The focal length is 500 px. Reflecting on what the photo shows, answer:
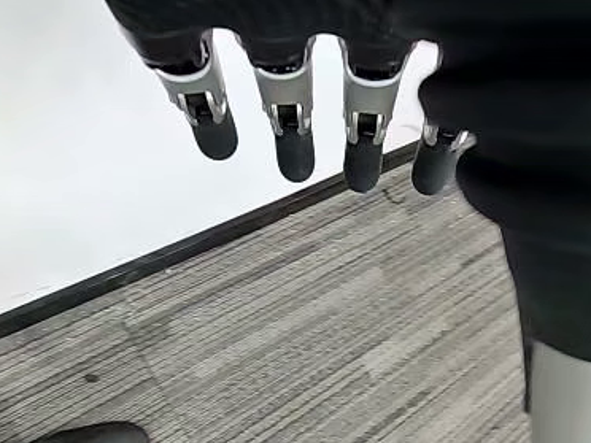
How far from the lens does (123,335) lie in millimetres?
574

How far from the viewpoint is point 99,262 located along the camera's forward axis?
0.543 metres

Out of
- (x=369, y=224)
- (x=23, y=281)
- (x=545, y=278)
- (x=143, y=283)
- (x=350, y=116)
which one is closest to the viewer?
(x=545, y=278)

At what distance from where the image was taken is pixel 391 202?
2.517ft

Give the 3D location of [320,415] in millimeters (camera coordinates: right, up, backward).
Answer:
(31, -251, -615)

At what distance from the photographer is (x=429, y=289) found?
74.0 cm

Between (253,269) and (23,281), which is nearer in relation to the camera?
(23,281)

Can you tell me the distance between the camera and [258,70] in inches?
5.67

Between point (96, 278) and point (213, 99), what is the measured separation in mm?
507

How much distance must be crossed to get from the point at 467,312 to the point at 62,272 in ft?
1.854

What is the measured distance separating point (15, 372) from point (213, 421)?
0.709 feet

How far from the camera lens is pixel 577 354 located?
63 mm

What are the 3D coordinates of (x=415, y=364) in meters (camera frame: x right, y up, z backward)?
(0.173, -0.207, -0.689)

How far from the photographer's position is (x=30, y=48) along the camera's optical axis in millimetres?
328

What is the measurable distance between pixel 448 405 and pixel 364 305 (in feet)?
0.643

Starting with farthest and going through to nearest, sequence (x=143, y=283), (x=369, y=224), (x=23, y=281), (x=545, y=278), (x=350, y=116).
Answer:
(x=369, y=224)
(x=143, y=283)
(x=23, y=281)
(x=350, y=116)
(x=545, y=278)

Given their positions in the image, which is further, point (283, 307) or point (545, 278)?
point (283, 307)

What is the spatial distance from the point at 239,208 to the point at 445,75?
0.576 meters

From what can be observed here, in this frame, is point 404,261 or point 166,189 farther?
point 404,261

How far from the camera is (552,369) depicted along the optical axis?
6.7cm

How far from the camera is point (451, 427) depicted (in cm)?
67.6

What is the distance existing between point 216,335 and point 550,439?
56.5 centimetres

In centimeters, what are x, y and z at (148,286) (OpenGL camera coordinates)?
(-17.5, -8.0, -60.1)
